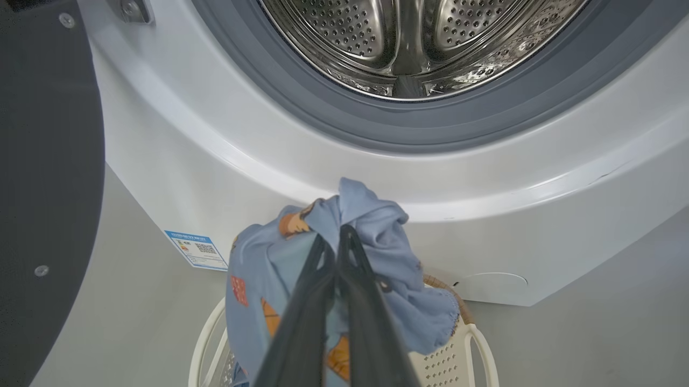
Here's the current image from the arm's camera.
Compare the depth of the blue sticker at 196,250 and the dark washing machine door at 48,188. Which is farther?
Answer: The blue sticker.
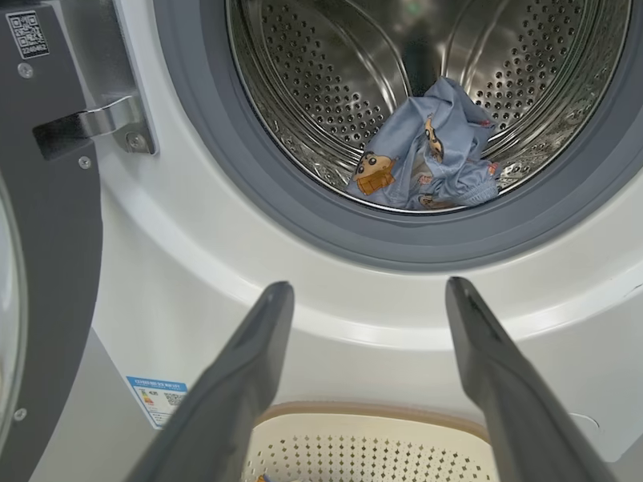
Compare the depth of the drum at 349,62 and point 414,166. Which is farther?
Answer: The drum at 349,62.
